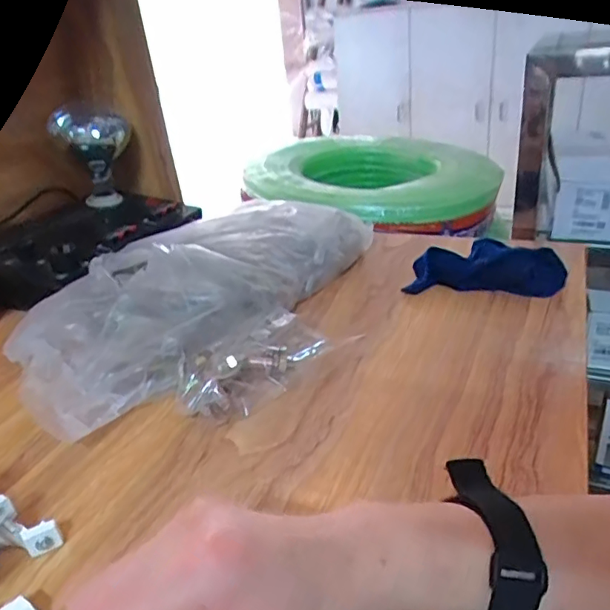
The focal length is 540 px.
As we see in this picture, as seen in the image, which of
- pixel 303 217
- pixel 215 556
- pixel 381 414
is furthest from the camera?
pixel 303 217

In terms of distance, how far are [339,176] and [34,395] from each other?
1.007m

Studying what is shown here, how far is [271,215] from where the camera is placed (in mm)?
686

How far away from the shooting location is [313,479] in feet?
1.285

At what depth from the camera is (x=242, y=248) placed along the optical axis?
0.603 meters

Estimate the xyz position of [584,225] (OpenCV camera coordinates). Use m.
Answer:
(0.387, -0.111, 0.744)

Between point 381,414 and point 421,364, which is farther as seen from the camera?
point 421,364

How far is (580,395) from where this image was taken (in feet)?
1.460

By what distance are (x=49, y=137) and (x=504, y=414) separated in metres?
0.772

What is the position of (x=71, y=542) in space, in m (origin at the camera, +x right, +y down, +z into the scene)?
(-0.158, 0.161, 0.363)

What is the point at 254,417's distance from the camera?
45.8 cm

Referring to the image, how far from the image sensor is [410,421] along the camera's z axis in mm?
435

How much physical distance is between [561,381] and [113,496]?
379 millimetres

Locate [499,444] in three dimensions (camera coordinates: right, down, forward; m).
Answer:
(0.144, 0.104, 0.398)

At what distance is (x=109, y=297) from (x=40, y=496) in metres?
0.210

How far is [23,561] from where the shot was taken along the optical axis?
355 millimetres

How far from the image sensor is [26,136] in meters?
0.826

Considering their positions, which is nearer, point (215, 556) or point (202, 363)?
point (215, 556)

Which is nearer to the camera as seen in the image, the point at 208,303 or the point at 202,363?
the point at 202,363

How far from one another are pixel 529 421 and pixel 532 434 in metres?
0.020

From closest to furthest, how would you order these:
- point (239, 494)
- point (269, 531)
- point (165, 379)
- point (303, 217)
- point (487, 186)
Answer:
point (269, 531), point (239, 494), point (165, 379), point (303, 217), point (487, 186)

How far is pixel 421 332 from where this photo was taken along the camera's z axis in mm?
551

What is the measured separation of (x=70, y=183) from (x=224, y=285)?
1.588 ft
